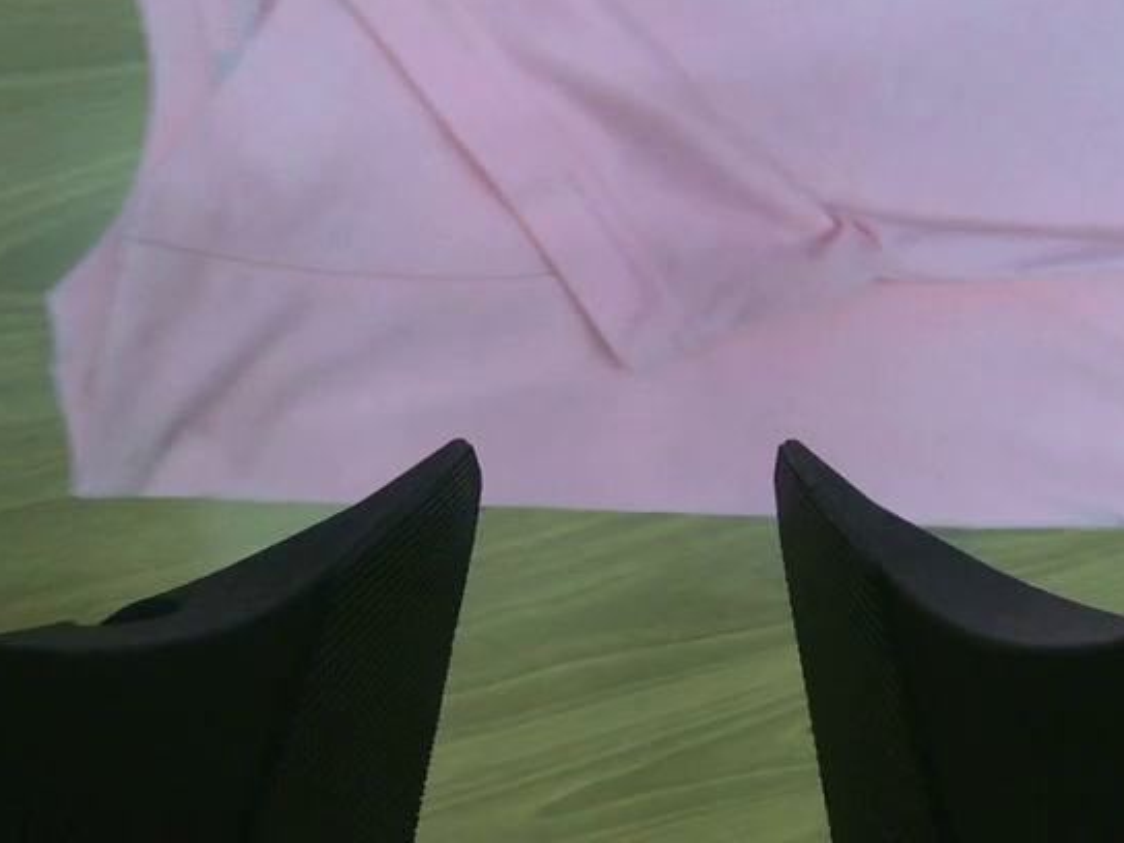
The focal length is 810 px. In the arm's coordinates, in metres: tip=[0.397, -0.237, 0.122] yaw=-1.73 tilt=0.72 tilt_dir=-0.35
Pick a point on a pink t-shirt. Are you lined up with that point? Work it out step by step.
Pink t-shirt: at (625, 170)
Where the gripper would land if it went straight down: (580, 361)
Gap right in the image ≈ 0.013 m
Gap up in the image ≈ 0.058 m
Image right, in the arm's axes = (cos(yaw), sin(yaw)) = (cos(-1.73), sin(-1.73)) = (-0.159, -0.987)
Image up, in the arm's axes = (-sin(yaw), cos(yaw)) = (0.987, -0.159)
Move = gap right × image right + gap up × image up = 0.013 × (-0.159, -0.987) + 0.058 × (0.987, -0.159) = (0.055, -0.022) m
New position = tip + move = (0.397, -0.237) + (0.055, -0.022) = (0.452, -0.259) m
Length of the move = √(0.055² + (-0.022)²) = 0.059 m
Lined up (within 0.02 m)? 0.059 ≥ 0.02, so no
